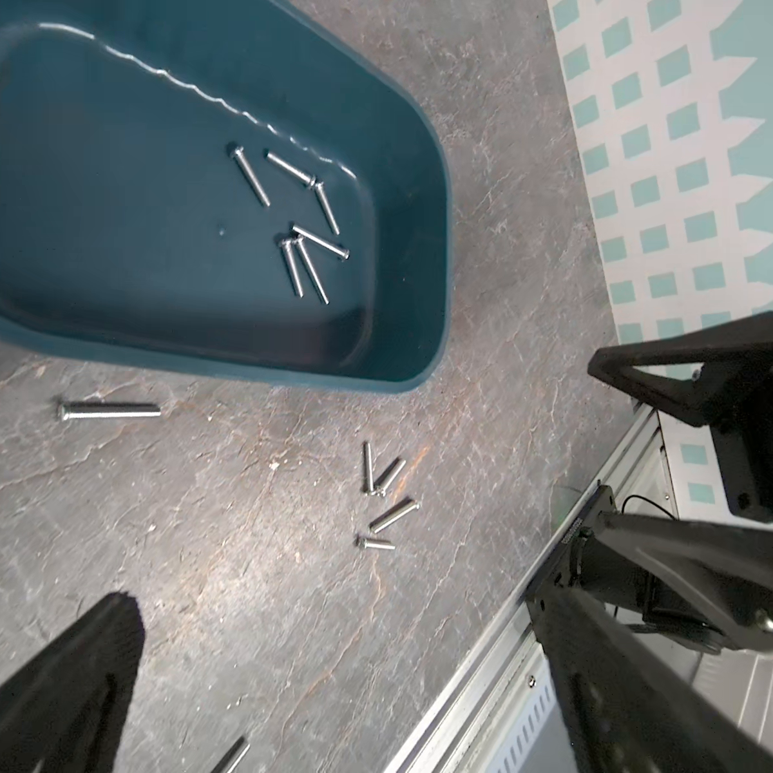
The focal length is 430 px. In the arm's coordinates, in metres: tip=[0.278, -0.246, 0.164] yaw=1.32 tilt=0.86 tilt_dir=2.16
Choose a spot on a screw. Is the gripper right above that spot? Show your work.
Screw: pixel (238, 151)
Going straight down, the gripper lands at: (152, 520)
Gap right in the picture: about 0.032 m
Gap up in the picture: about 0.185 m
Picture right, in the arm's axes = (cos(yaw), sin(yaw)) = (cos(1.32), sin(1.32)) = (0.248, 0.969)
Picture up, in the arm's axes = (-sin(yaw), cos(yaw)) = (-0.969, 0.248)
Move = gap right * picture right + gap up * picture up = 0.032 * (0.248, 0.969) + 0.185 * (-0.969, 0.248) = (-0.171, 0.077) m
Target = tip + move = (0.278, -0.246) + (-0.171, 0.077) = (0.107, -0.169) m
Length of the move = sqrt((-0.171)^2 + 0.077^2) = 0.188 m
Lined up (within 0.02 m)? 0.188 >= 0.02, so no
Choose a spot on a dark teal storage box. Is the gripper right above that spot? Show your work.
Dark teal storage box: pixel (71, 213)
Going straight down, the gripper lands at: (152, 520)
Gap right in the picture: about -0.044 m
Gap up in the picture: about 0.131 m
Picture right, in the arm's axes = (cos(yaw), sin(yaw)) = (cos(1.32), sin(1.32)) = (0.248, 0.969)
Picture up, in the arm's axes = (-sin(yaw), cos(yaw)) = (-0.969, 0.248)
Move = gap right * picture right + gap up * picture up = -0.044 * (0.248, 0.969) + 0.131 * (-0.969, 0.248) = (-0.138, -0.010) m
Target = tip + move = (0.278, -0.246) + (-0.138, -0.010) = (0.140, -0.256) m
Length of the move = sqrt((-0.138)^2 + (-0.010)^2) = 0.138 m
Lined up (within 0.02 m)? 0.138 >= 0.02, so no
